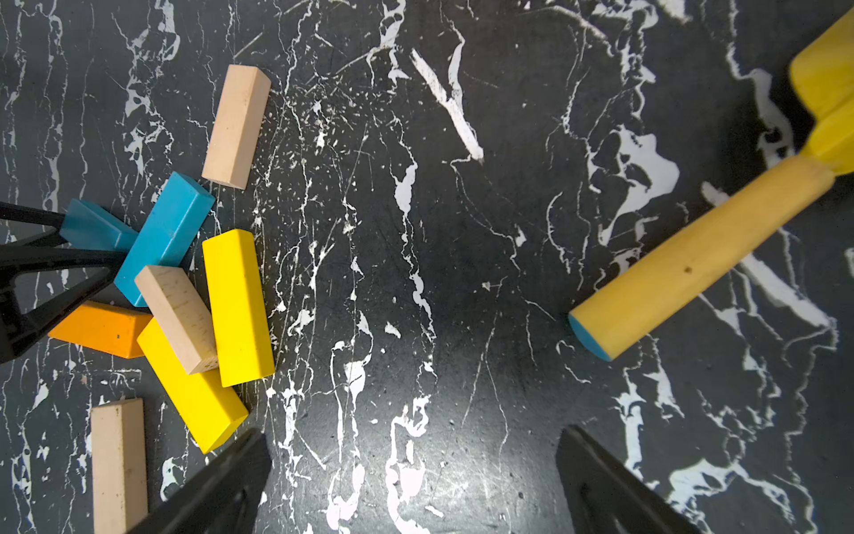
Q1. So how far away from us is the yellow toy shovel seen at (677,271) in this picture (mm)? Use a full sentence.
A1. The yellow toy shovel seen at (677,271) is at a depth of 121 mm.

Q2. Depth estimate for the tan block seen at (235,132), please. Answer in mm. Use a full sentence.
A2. The distance between the lens and the tan block seen at (235,132) is 201 mm.

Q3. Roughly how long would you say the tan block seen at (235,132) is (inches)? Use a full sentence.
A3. The physical length of the tan block seen at (235,132) comes to roughly 3.0 in.

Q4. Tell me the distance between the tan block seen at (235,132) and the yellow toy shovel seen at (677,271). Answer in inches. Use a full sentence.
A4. As the crow flies, the tan block seen at (235,132) to the yellow toy shovel seen at (677,271) is 10.1 in.

